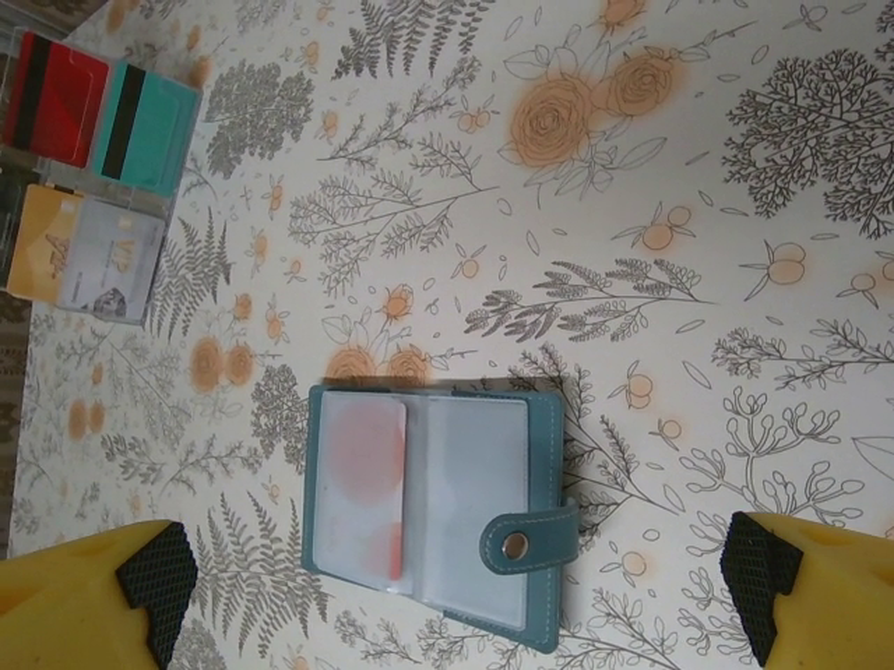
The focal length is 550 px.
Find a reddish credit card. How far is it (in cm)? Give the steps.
Location: (60, 83)
Edges: (41, 156), (68, 46)
Apparent size = √((68 - 41)² + (156 - 46)²) = 113 px
Physical size ≈ 8.6 cm
Distance from the camera = focal length × physical size / apparent size = 550 × 8.6 / 113 = 41.9 cm
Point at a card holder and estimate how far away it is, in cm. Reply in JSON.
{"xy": [489, 550], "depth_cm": 18.3}
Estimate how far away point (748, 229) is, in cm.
20.0
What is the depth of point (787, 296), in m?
0.19
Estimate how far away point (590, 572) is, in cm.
22.1
